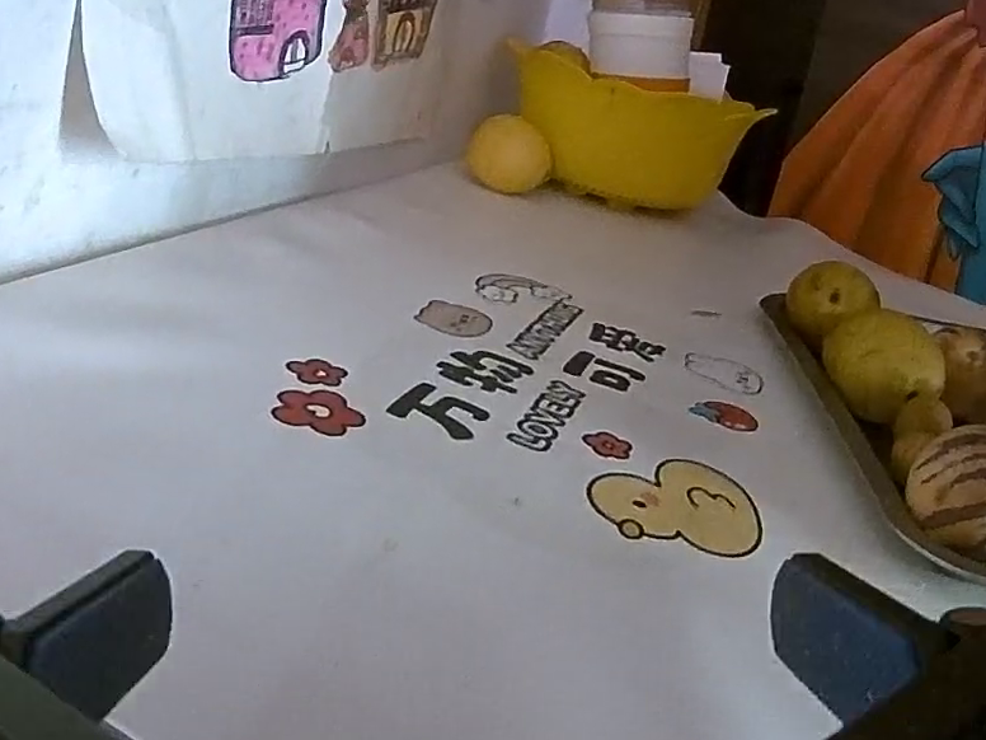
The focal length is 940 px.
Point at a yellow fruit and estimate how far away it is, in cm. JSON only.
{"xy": [508, 153], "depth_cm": 65.3}
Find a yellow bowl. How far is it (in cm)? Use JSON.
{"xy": [635, 148], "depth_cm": 66.7}
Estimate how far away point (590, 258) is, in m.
0.569
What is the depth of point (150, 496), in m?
0.241
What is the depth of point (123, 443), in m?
0.259
